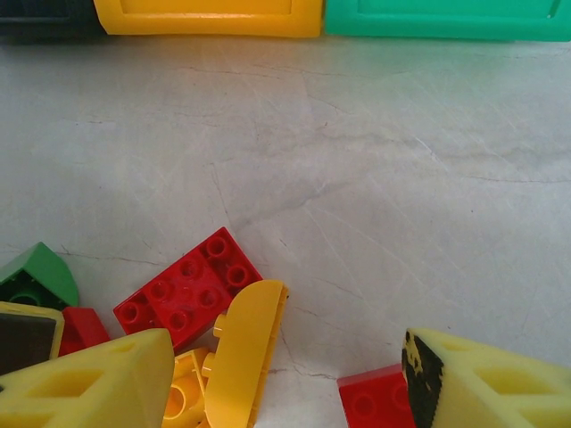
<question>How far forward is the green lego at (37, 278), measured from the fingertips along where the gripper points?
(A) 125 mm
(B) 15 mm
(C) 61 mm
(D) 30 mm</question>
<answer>C</answer>
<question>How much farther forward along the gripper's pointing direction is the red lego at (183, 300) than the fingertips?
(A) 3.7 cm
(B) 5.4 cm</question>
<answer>B</answer>
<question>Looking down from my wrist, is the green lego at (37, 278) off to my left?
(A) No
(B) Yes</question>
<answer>B</answer>
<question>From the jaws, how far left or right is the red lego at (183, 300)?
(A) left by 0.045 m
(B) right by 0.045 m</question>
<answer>A</answer>
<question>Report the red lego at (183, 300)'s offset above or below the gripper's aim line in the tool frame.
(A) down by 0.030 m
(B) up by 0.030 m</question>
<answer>A</answer>
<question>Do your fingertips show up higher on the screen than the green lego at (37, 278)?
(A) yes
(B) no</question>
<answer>B</answer>
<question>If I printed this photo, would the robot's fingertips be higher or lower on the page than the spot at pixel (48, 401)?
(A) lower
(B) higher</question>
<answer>B</answer>
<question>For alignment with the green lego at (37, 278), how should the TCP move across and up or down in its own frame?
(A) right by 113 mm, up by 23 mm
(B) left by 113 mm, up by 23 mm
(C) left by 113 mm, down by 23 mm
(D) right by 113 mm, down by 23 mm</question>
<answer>C</answer>
